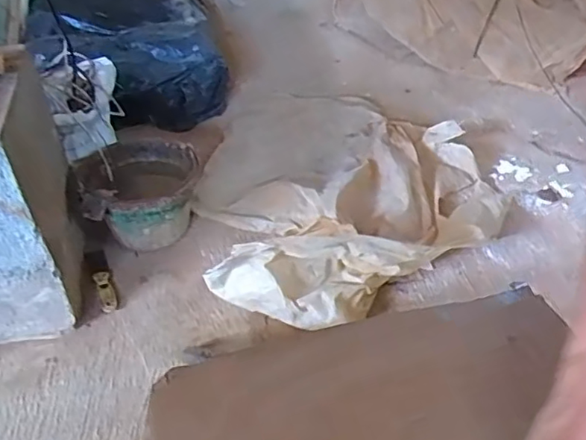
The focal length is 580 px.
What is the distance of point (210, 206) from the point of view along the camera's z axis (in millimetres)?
1316

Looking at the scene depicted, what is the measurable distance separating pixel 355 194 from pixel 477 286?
0.328 metres

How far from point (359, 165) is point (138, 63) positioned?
671 millimetres

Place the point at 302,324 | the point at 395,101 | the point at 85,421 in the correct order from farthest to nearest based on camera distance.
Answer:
1. the point at 395,101
2. the point at 302,324
3. the point at 85,421

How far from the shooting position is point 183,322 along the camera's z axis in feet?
3.515

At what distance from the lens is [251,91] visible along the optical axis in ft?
5.917

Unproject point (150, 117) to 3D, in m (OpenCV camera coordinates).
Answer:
(-0.378, -0.273, 1.539)

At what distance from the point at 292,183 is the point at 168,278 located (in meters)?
0.372

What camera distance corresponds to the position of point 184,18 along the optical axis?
5.699 feet

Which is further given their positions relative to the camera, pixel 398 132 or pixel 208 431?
pixel 398 132

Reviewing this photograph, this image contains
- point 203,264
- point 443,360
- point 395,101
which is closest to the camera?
point 443,360

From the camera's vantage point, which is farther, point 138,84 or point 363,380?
point 138,84

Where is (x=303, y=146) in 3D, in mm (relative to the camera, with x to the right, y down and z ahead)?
(28, -188, 1481)

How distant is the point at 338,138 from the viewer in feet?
4.858

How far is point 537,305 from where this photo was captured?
44.4 cm

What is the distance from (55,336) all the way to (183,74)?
0.797 m

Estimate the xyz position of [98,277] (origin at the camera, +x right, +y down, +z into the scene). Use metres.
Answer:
(-0.388, 0.114, 1.153)

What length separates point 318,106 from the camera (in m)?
1.650

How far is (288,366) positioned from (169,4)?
168.3cm

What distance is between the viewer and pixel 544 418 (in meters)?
0.293

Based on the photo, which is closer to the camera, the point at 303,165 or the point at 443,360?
the point at 443,360

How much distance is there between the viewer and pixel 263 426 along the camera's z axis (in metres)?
0.364

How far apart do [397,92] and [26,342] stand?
1.263m
